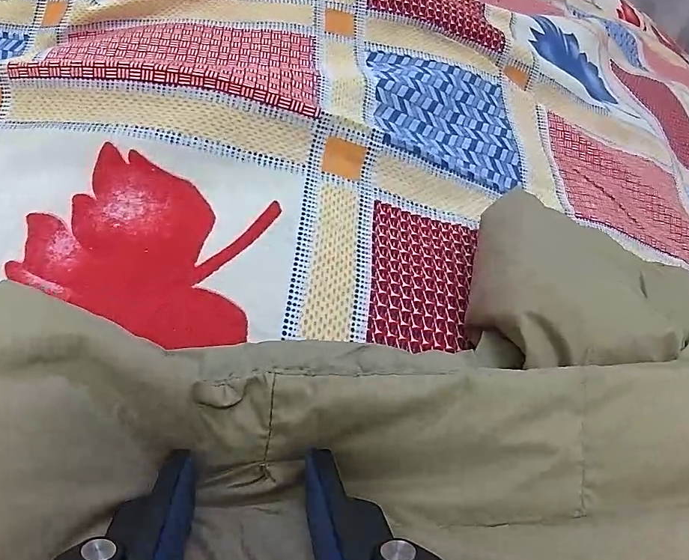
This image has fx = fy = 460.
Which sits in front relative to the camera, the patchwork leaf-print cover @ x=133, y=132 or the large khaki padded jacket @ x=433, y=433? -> large khaki padded jacket
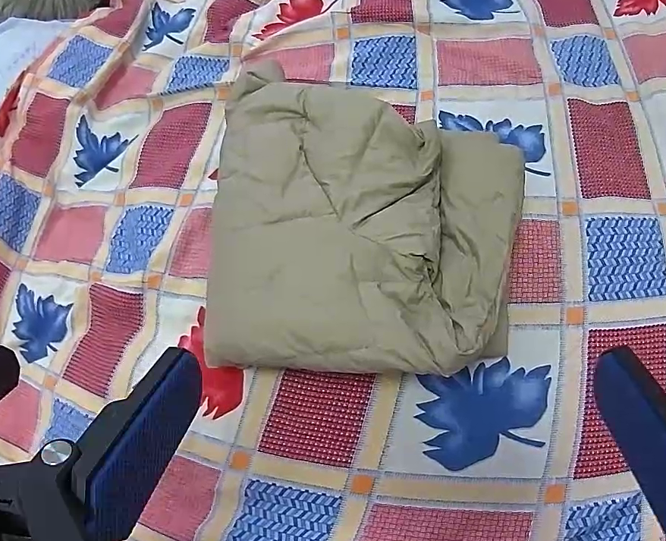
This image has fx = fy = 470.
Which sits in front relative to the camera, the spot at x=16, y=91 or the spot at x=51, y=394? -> spot at x=51, y=394
